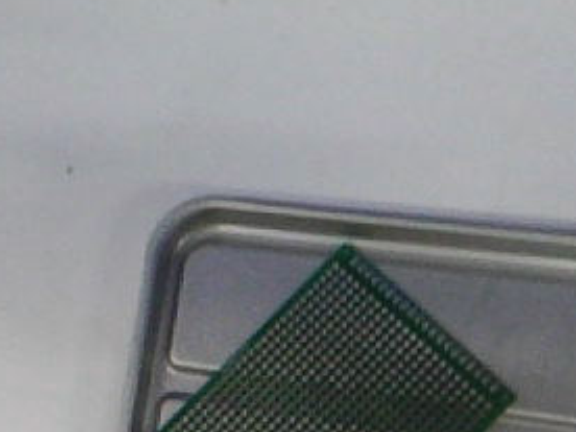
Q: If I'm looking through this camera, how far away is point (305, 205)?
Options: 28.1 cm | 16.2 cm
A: 28.1 cm
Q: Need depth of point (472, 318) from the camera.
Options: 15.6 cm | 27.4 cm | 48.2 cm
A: 27.4 cm
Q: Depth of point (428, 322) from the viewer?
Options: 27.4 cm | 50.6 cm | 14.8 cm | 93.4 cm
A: 27.4 cm
